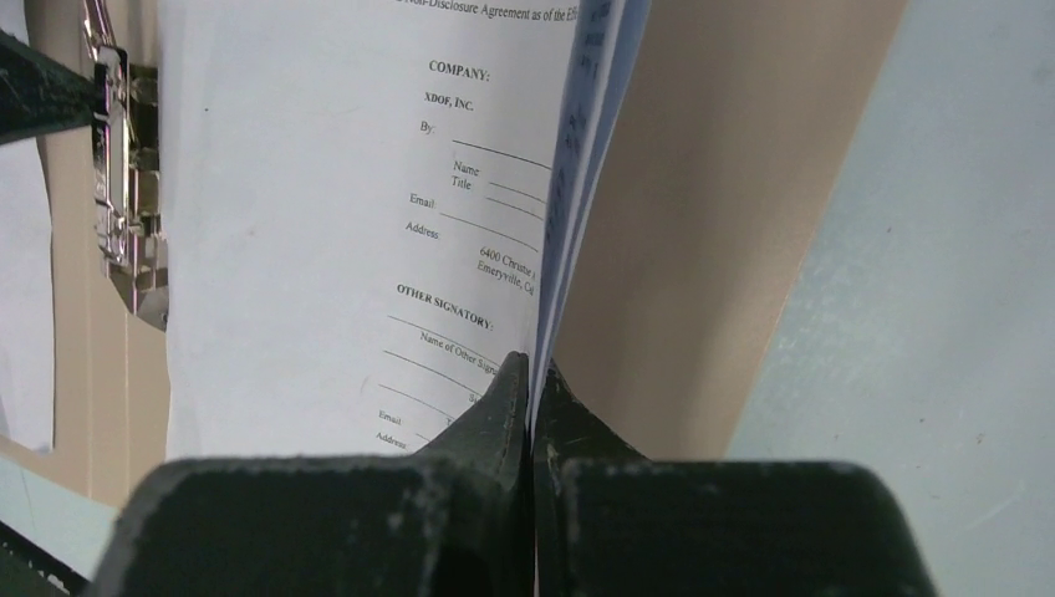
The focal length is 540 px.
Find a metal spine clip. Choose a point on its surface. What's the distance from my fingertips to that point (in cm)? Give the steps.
Where the fingertips would meet: at (527, 358), depth ~ 14.9 cm
Metal spine clip: at (130, 233), depth ~ 19.2 cm
Forward = object depth - fingertip depth = 19.2 - 14.9 = 4.3 cm
Right of the fingertips ~ -14.2 cm
Down from the fingertips ~ -3.9 cm
Total distance = sqrt(forward**2 + right**2 + down**2) = sqrt(4.3**2 + (-14.2)**2 + (-3.9)**2) = 15.3 cm
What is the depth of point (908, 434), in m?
0.144
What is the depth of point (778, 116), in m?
0.136
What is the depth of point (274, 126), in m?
0.178
